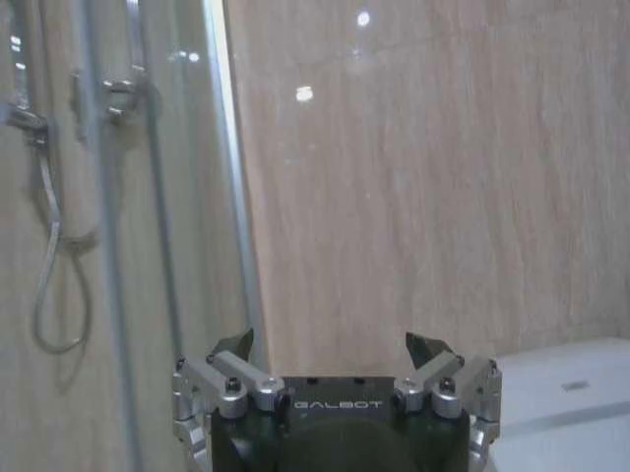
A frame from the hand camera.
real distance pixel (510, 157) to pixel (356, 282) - 0.444 m
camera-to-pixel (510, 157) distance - 0.785 m
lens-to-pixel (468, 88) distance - 0.787 m
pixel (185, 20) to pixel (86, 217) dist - 0.450 m
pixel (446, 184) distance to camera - 0.789 m
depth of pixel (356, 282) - 0.795 m
